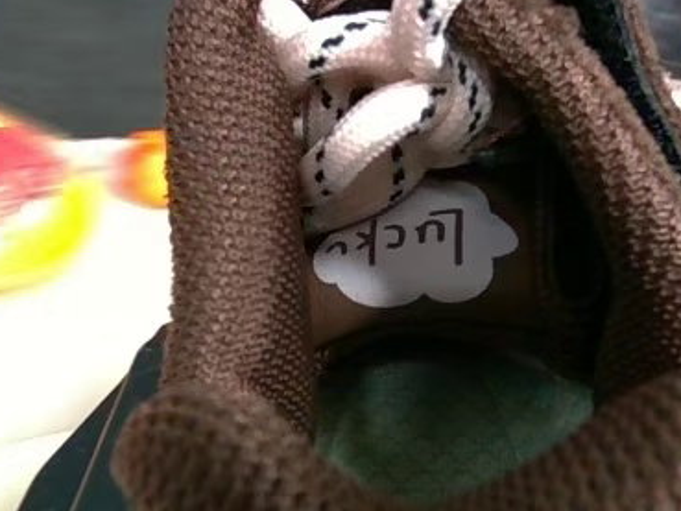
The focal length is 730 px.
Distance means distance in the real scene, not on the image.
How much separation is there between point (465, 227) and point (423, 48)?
23 millimetres

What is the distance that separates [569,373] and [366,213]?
0.095 feet

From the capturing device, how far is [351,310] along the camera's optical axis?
86mm

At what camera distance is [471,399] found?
3.33 inches

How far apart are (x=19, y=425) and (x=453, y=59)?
0.24 m

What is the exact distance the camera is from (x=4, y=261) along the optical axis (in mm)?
305

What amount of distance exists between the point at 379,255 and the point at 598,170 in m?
0.03

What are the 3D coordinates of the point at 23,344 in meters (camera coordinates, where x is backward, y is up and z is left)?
(-0.292, -0.036, 0.127)

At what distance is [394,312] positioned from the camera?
3.40 inches

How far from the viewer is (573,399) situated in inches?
3.18

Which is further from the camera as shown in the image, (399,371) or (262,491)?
(399,371)

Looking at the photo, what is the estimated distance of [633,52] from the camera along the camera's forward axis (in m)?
0.06

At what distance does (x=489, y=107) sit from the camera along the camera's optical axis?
66 mm

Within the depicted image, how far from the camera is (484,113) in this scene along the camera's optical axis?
0.07m

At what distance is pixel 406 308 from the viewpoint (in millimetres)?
86

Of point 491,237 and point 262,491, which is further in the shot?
point 491,237

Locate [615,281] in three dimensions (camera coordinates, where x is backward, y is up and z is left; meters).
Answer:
(-0.060, -0.002, -0.023)

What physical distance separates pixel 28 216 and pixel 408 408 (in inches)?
11.09

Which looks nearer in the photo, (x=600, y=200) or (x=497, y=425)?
(x=600, y=200)

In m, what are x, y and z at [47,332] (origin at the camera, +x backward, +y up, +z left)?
(-0.304, -0.033, 0.122)

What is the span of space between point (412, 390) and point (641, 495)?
1.50 inches
